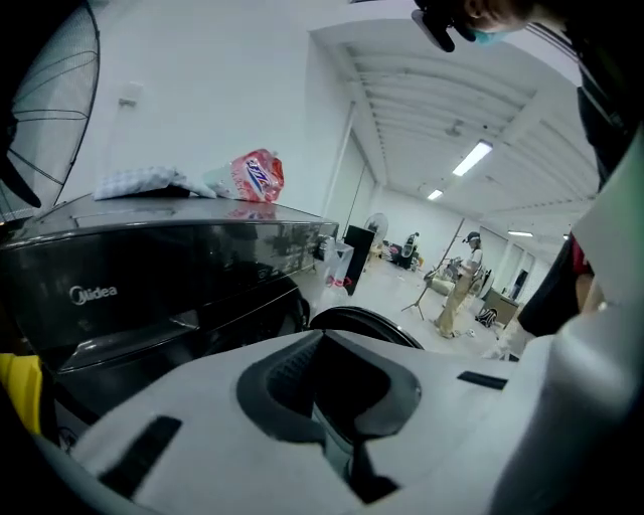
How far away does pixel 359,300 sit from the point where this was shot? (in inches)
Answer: Approx. 85.5 inches
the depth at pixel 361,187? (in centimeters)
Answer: Approx. 351.4 centimeters
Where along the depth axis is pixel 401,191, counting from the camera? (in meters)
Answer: Approx. 4.767 meters
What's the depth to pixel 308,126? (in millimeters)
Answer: Approx. 1103 millimeters
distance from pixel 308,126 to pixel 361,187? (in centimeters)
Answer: Approx. 270.5 centimeters
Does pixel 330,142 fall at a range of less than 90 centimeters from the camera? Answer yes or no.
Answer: No
